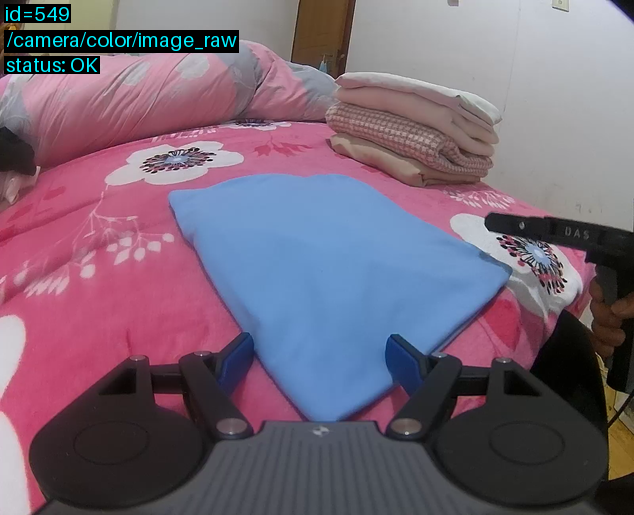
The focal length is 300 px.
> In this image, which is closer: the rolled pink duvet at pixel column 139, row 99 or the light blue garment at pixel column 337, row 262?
light blue garment
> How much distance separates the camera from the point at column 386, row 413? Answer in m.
0.135
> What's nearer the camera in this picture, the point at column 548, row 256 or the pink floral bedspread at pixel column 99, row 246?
pink floral bedspread at pixel column 99, row 246
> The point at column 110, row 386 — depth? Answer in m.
0.070
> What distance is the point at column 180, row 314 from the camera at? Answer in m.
0.167
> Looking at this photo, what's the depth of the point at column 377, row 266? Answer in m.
0.209
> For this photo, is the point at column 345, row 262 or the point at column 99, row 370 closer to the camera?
point at column 99, row 370
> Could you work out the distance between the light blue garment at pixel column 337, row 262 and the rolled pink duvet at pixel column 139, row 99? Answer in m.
0.629
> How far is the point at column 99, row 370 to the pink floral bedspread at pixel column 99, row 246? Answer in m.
0.144
